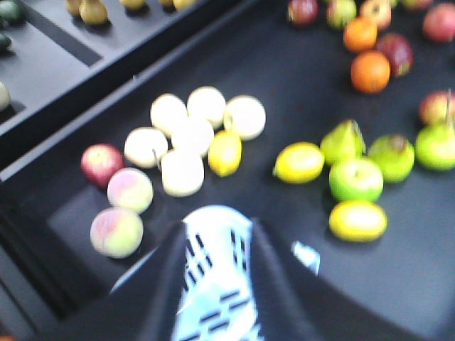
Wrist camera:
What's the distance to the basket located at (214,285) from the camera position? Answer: Estimated at 53.2 centimeters.
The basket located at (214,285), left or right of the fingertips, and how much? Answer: 0.4 centimeters to the left, roughly.
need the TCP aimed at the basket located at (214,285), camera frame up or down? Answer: Down from the camera's view.
